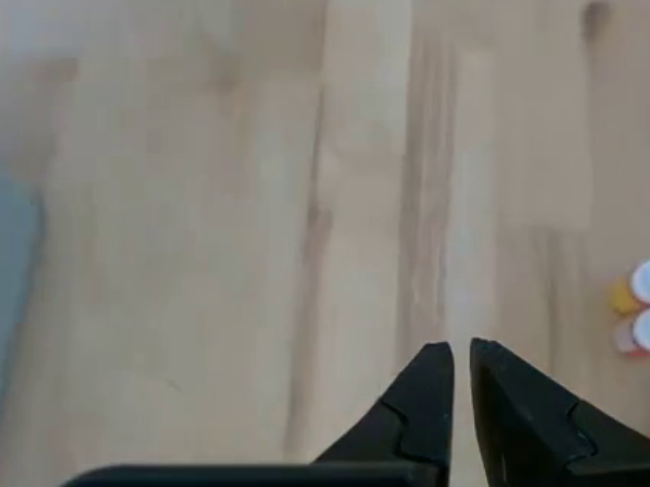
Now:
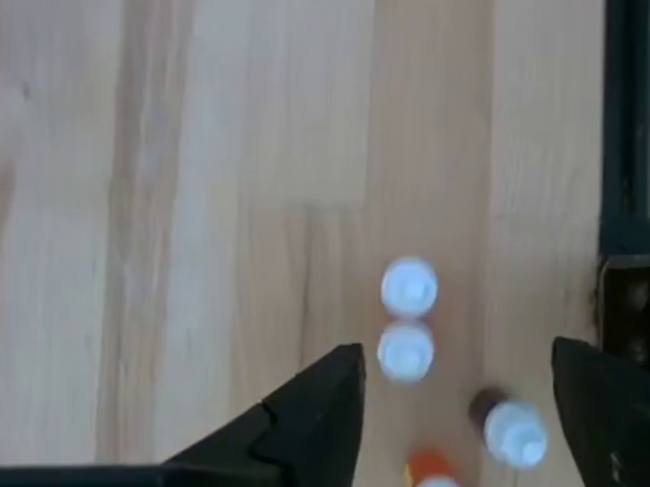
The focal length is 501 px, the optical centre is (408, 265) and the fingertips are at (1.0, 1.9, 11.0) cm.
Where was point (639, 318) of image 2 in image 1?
out of view
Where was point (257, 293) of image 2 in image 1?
[513, 296]
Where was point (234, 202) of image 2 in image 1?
[492, 228]
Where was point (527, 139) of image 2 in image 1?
out of view
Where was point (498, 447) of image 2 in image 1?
out of view
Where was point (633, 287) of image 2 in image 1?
out of view
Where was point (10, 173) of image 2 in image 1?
[329, 212]
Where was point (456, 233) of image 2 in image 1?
out of view
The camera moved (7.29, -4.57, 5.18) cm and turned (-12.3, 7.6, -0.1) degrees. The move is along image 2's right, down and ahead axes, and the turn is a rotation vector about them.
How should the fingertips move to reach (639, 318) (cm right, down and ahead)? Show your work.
Match in image 1: out of view, so can't triangulate
Estimated depth ~ 16.0 cm
Right of the camera = (x - centre x) * depth / focal length = (639 - 408) * 16.0 / 501 = 7.4 cm
Down from the camera = (y - centre y) * depth / focal length = (318 - 265) * 16.0 / 501 = 1.7 cm
From the fingertips = (right, down, depth) - fingertips = (7.4, 1.7, 16.0) - (1.0, 1.9, 11.0) = (6.4, -0.2, 5.0) cm
Between the fingers? no
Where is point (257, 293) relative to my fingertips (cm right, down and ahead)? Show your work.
Match in image 1: (513, 296)
Lens distortion: small
Without the rotation = (513, 296) rotated by (12.3, -7.6, 0.1) degrees = (446, 188)
Parallax in x = 446 - 257 = 189 px
Pixels from centre = 446 - 408 = 38 px
Depth = (focal length * move right - pixels from centre * move ahead) / parallax = (501 * 7.29 - 38 * 5.18) / 189 = (3652.29 - 196.84) / 189 = 3455.45 / 189 = 18.3 cm
Right of the camera = (x - centre x) * depth / focal length = (257 - 408) * 18.3 / 501 = -5.5 cm
Down from the camera = (y - centre y) * depth / focal length = (293 - 265) * 18.3 / 501 = 1.0 cm
From the fingertips = (right, down, depth) - fingertips = (-5.5, 1.0, 18.3) - (1.0, 1.9, 11.0) = (-6.5, -0.9, 7.3) cm
Between the fingers? no
